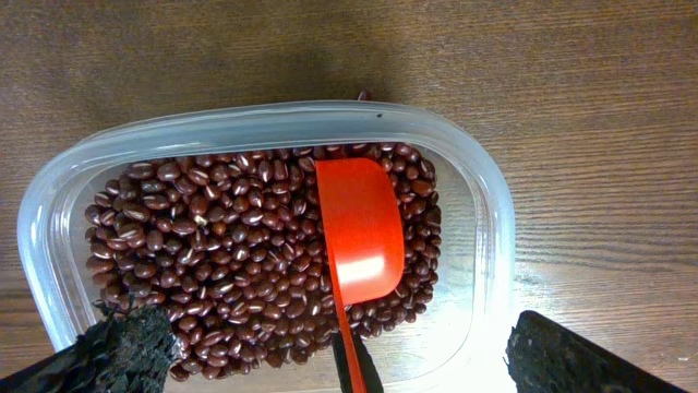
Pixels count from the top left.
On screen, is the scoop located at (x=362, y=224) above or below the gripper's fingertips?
above
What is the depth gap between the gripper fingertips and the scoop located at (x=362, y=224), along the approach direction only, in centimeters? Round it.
4
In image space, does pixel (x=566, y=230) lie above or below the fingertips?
above
